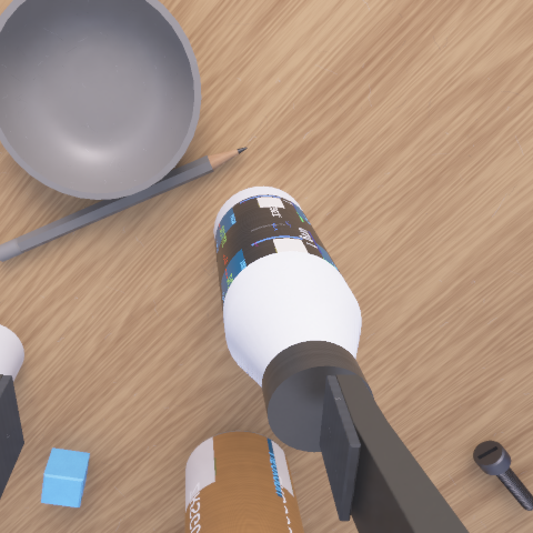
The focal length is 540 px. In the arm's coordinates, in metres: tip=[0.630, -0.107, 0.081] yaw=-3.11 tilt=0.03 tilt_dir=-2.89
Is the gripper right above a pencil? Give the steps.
Pencil: at (112, 205)
Where the gripper would land: (179, 218)
Gap right in the picture ≈ -0.033 m
Gap up in the picture ≈ 0.010 m
Picture right, in the arm's axes = (cos(yaw), sin(yaw)) = (cos(-3.11), sin(-3.11)) = (-1.000, -0.032)
Picture up, in the arm's axes = (-sin(yaw), cos(yaw)) = (0.032, -1.000)
Move = gap right × picture right + gap up × picture up = -0.033 × (-1.000, -0.032) + 0.010 × (0.032, -1.000) = (0.033, -0.009) m
Goal = tip + move = (0.630, -0.107) + (0.033, -0.009) = (0.663, -0.116) m
Length of the move = √(0.033² + (-0.009)²) = 0.034 m
Lined up (within 0.02 m)? 0.034 ≥ 0.02, so no
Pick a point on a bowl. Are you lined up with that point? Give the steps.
Bowl: at (92, 92)
Where the gripper would land: (179, 218)
Gap right in the picture ≈ -0.039 m
Gap up in the picture ≈ 0.063 m
Picture right, in the arm's axes = (cos(yaw), sin(yaw)) = (cos(-3.11), sin(-3.11)) = (-1.000, -0.032)
Picture up, in the arm's axes = (-sin(yaw), cos(yaw)) = (0.032, -1.000)
Move = gap right × picture right + gap up × picture up = -0.039 × (-1.000, -0.032) + 0.063 × (0.032, -1.000) = (0.041, -0.062) m
Goal = tip + move = (0.630, -0.107) + (0.041, -0.062) = (0.671, -0.169) m
Length of the move = √(0.041² + (-0.062)²) = 0.074 m
Lined up (within 0.02 m)? 0.074 ≥ 0.02, so no
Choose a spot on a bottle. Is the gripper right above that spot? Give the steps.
Bottle: at (284, 309)
Where the gripper would land: (179, 218)
Gap right in the picture ≈ 0.035 m
Gap up in the picture ≈ 0.009 m, ignoring height (the point only appears below the landing spot because of the viewpoint)
Picture right, in the arm's axes = (cos(yaw), sin(yaw)) = (cos(-3.11), sin(-3.11)) = (-1.000, -0.032)
Picture up, in the arm's axes = (-sin(yaw), cos(yaw)) = (0.032, -1.000)
Move = gap right × picture right + gap up × picture up = 0.035 × (-1.000, -0.032) + 0.009 × (0.032, -1.000) = (-0.035, -0.010) m
Goal = tip + move = (0.630, -0.107) + (-0.035, -0.010) = (0.595, -0.117) m
Length of the move = √((-0.035)² + (-0.010)²) = 0.036 m
Lined up (within 0.02 m)? 0.036 ≥ 0.02, so no
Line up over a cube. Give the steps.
Cube: at (64, 478)
Where the gripper would land: (179, 218)
Gap right in the picture ≈ -0.073 m
Gap up in the picture ≈ -0.153 m
Picture right, in the arm's axes = (cos(yaw), sin(yaw)) = (cos(-3.11), sin(-3.11)) = (-1.000, -0.032)
Picture up, in the arm's axes = (-sin(yaw), cos(yaw)) = (0.032, -1.000)
Move = gap right × picture right + gap up × picture up = -0.073 × (-1.000, -0.032) + (-0.153) × (0.032, -1.000) = (0.068, 0.155) m
Goal = tip + move = (0.630, -0.107) + (0.068, 0.155) = (0.698, 0.048) m
Length of the move = √(0.068² + 0.155²) = 0.169 m
Lined up to begin with (within 0.02 m)? 0.169 ≥ 0.02, so no
